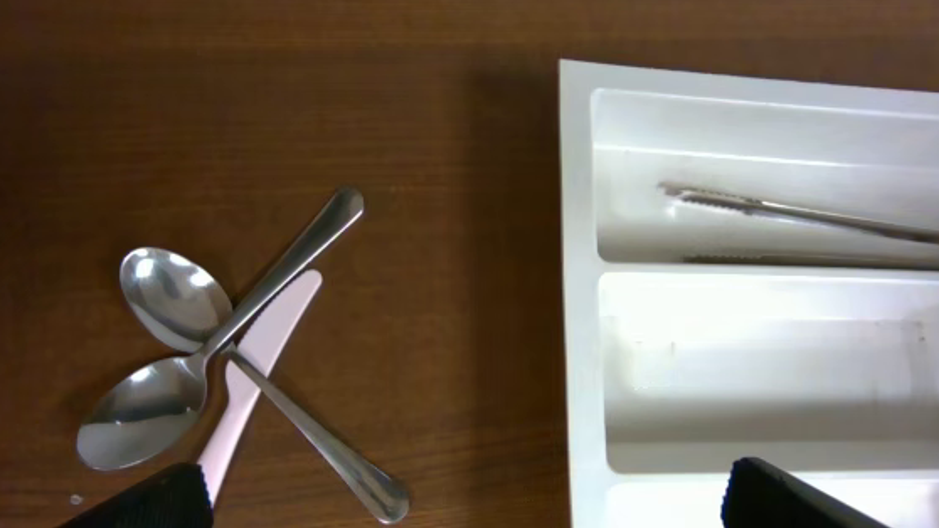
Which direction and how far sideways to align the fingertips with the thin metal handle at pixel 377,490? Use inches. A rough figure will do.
2 inches to the left

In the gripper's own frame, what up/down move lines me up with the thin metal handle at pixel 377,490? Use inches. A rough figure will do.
6 inches down

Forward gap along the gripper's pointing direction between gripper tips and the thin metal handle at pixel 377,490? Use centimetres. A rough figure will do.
roughly 14 centimetres

